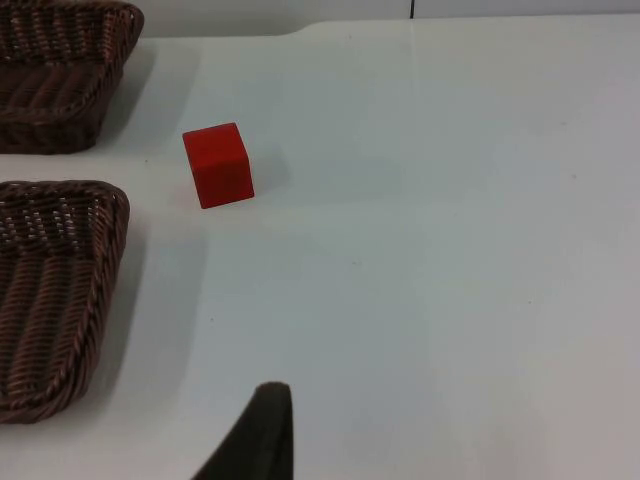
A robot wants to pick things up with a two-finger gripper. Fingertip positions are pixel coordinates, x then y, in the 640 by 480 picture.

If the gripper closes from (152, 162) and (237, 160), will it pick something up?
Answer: No

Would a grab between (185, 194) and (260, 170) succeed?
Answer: Yes

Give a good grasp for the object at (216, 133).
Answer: [[180, 180], [257, 161]]

